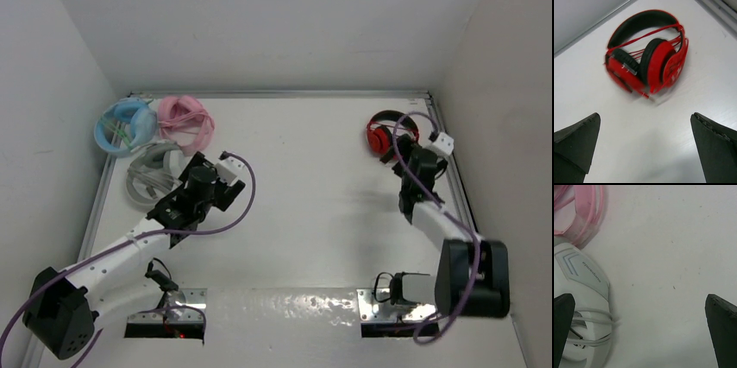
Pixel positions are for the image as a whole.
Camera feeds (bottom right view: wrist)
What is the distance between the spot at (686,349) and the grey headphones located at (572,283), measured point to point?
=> Roughly 169 millimeters.
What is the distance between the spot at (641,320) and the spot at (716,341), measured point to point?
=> Roughly 197 millimeters.
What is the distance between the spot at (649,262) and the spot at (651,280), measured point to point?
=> Roughly 26 millimeters.
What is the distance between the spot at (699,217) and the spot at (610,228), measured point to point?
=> Roughly 147 millimeters.
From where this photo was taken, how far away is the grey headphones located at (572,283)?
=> The camera is 282 millimeters from the grey headphones located at (572,283).
